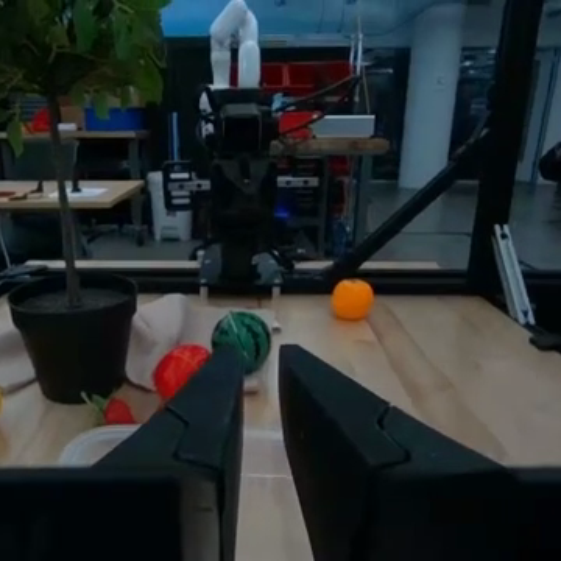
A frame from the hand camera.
If the potted plant were nudged slightly leftward in the image, would it get farther sideways from the red fruit seen at 186,357?
Answer: yes
If this photo were flipped top-to-bottom, would the potted plant appear to the left or right of the red fruit seen at 186,357?
Answer: left
